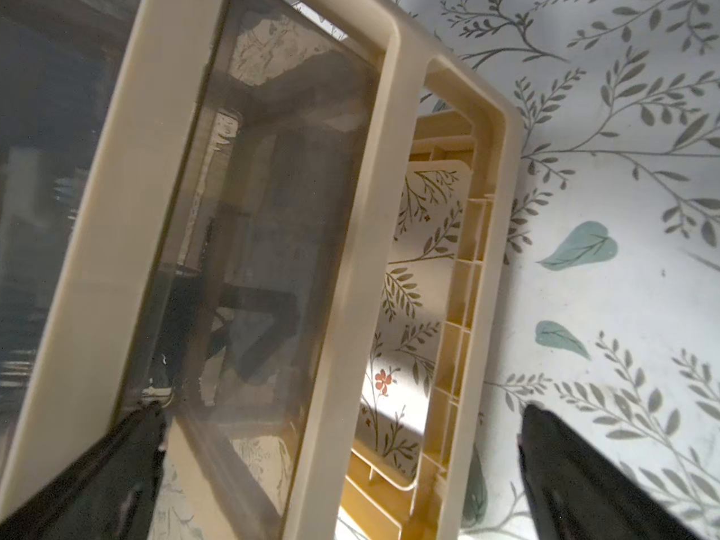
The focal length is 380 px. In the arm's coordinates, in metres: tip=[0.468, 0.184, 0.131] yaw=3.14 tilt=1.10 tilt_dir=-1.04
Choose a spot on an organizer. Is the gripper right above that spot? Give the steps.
Organizer: at (134, 252)
Spot straight below the gripper: (531, 414)
Error right in the picture ≈ -0.017 m
Error up in the picture ≈ 0.035 m
Picture right, in the arm's axes = (cos(yaw), sin(yaw)) = (cos(3.14), sin(3.14)) = (-1.000, 0.002)
Picture up, in the arm's axes = (-sin(yaw), cos(yaw)) = (-0.002, -1.000)
Move = error right · picture right + error up · picture up = -0.017 · (-1.000, 0.002) + 0.035 · (-0.002, -1.000) = (0.017, -0.035) m
Goal = tip + move = (0.468, 0.184) + (0.017, -0.035) = (0.485, 0.149) m
Length of the move = √(0.017² + (-0.035)²) = 0.039 m
Lined up (within 0.02 m)? 0.039 ≥ 0.02, so no
